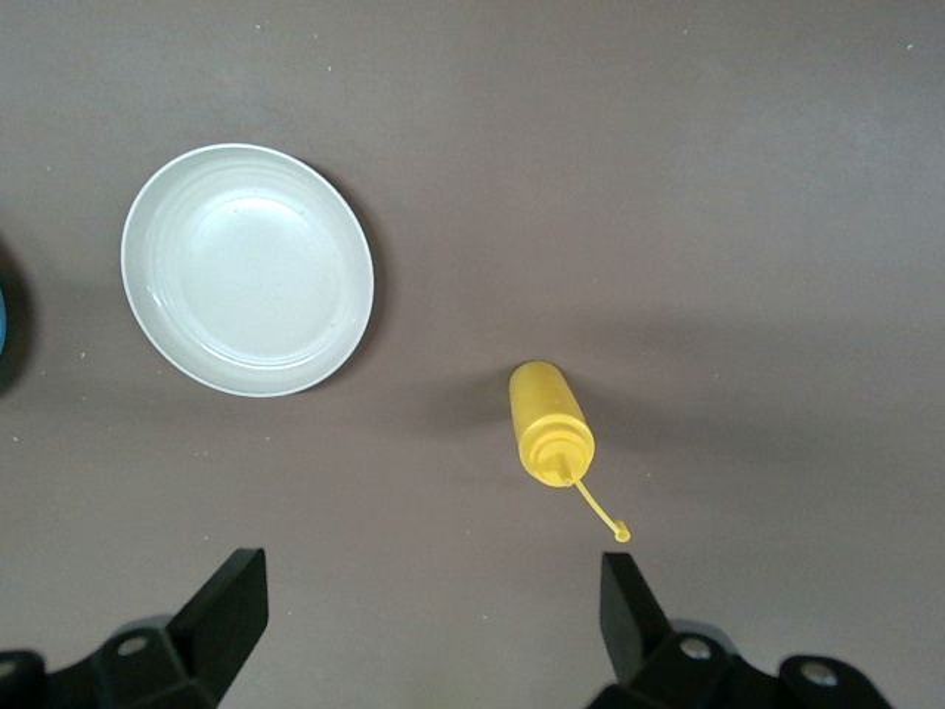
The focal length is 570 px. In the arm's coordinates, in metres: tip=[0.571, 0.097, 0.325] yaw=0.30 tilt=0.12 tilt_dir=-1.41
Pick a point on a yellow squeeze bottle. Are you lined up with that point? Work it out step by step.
Yellow squeeze bottle: pixel (555, 439)
Spot straight below the gripper: (466, 336)
Error right in the picture ≈ 0.057 m
Error up in the picture ≈ -0.034 m
Picture right, in the arm's axes = (cos(yaw), sin(yaw)) = (cos(0.30), sin(0.30)) = (0.955, 0.296)
Picture up, in the arm's axes = (-sin(yaw), cos(yaw)) = (-0.296, 0.955)
Move = error right × picture right + error up × picture up = 0.057 × (0.955, 0.296) + (-0.034) × (-0.296, 0.955) = (0.064, -0.016) m
Target = tip + move = (0.571, 0.097) + (0.064, -0.016) = (0.635, 0.081) m
Length of the move = √(0.064² + (-0.016)²) = 0.066 m
Lined up (within 0.02 m)? 0.066 ≥ 0.02, so no
